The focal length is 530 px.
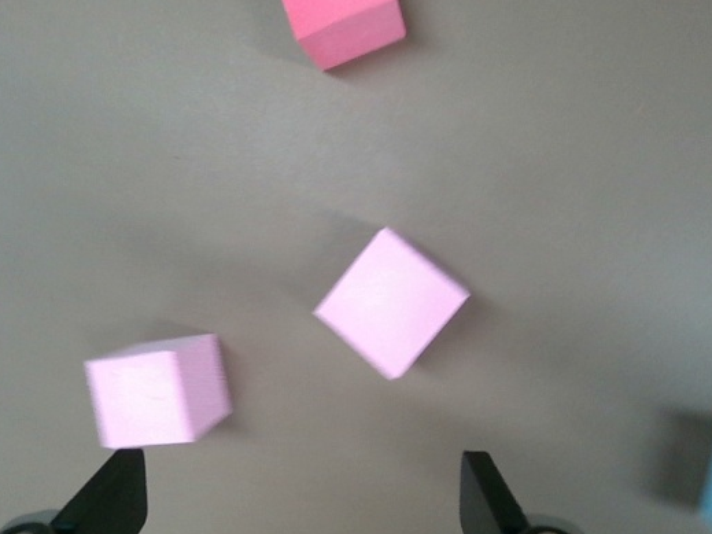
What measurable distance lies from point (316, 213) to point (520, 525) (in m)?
0.27

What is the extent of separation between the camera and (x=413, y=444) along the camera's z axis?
361 millimetres

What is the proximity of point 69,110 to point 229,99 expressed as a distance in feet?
0.42

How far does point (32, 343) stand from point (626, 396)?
1.422 ft

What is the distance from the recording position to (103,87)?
15.11 inches

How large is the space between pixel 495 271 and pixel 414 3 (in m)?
0.18

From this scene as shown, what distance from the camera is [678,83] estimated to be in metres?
0.32

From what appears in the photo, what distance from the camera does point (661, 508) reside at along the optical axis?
0.34m

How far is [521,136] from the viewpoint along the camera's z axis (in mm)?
337

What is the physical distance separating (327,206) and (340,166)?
0.092 ft

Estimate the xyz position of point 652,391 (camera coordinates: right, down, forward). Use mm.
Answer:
(184, 78, 333)

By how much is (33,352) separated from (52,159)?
15.2 cm

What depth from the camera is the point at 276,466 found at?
38.0cm

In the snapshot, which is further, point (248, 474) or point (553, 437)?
point (248, 474)

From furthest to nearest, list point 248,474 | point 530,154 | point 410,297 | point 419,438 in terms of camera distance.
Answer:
point 248,474
point 419,438
point 530,154
point 410,297

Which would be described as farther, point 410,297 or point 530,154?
point 530,154

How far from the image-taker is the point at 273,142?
1.197 ft

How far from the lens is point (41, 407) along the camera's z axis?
41.1 centimetres

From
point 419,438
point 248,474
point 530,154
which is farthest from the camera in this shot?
point 248,474

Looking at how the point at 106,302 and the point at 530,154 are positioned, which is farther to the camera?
the point at 106,302

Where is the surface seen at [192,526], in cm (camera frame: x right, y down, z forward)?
(-12.5, 19.8, 39.5)

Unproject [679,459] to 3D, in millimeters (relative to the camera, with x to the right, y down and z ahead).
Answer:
(201, 120, 333)

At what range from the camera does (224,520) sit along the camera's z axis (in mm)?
390
